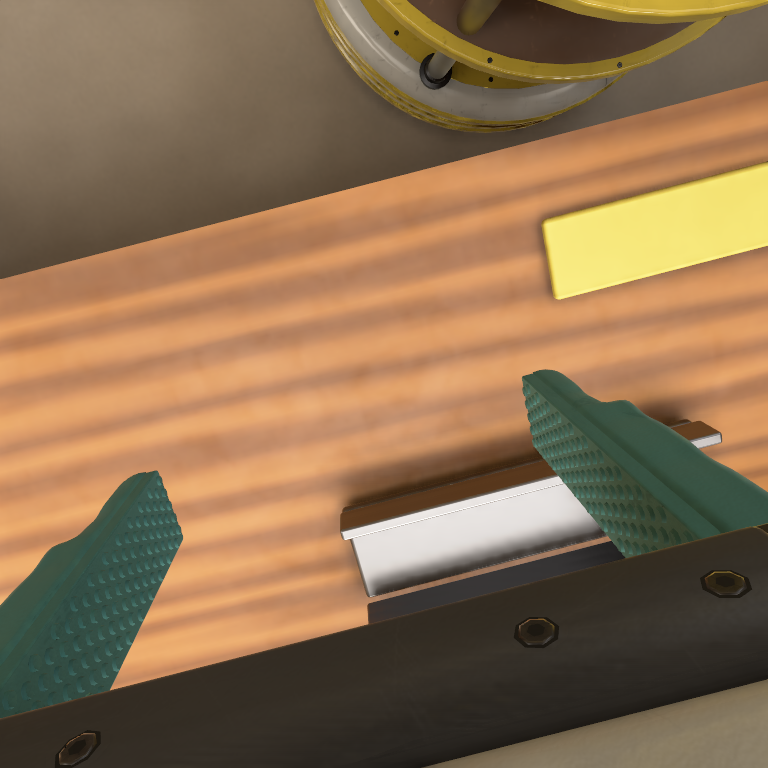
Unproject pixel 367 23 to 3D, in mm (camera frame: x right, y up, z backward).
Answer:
(-23, 511, -862)

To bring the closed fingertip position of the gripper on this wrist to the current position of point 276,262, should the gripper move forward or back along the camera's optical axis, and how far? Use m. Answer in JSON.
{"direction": "forward", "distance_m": 0.182}

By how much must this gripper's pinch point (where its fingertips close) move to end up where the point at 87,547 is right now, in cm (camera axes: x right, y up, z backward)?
(-5.7, -1.5, 4.5)

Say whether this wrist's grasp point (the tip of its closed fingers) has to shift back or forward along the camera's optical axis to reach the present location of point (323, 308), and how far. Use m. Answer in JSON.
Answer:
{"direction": "forward", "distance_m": 0.192}

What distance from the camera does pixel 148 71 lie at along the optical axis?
103.7 cm

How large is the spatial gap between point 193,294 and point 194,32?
2.868 feet

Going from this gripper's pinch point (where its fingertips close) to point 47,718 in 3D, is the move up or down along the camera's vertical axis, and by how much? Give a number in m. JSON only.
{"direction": "down", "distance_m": 0.016}

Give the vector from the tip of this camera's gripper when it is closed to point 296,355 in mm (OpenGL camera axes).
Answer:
(-45, 40, -198)

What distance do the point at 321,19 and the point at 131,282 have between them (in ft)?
2.645

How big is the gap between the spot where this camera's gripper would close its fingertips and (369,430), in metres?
0.215

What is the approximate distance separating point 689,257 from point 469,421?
169mm

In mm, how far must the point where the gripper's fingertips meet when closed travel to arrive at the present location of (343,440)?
217

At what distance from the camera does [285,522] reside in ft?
1.355

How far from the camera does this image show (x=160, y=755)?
0.201ft

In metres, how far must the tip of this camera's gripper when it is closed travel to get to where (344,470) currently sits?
0.225

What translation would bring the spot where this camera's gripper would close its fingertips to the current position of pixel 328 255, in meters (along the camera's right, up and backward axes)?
(-0.023, 0.100, -0.183)

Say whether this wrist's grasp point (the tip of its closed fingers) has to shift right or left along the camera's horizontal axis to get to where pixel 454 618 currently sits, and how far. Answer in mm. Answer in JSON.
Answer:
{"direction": "right", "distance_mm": 19}

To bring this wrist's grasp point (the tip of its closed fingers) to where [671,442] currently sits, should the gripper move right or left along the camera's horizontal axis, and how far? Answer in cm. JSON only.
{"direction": "right", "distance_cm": 6.6}

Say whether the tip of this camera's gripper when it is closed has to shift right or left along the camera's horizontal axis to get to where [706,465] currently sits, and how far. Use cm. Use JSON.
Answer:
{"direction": "right", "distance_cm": 6.8}

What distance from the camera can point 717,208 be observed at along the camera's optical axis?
36.8 centimetres
